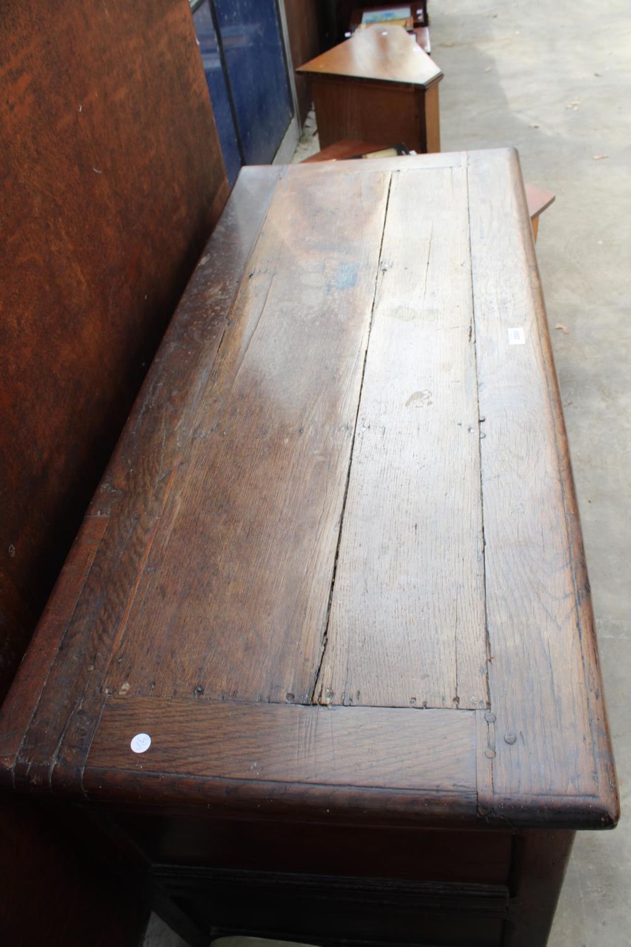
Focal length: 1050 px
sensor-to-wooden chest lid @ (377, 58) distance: 283 centimeters
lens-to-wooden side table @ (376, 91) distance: 274 centimeters
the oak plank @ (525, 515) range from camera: 146 centimeters
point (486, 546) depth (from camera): 145 centimeters
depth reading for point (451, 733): 135 centimeters
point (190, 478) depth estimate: 154 centimeters
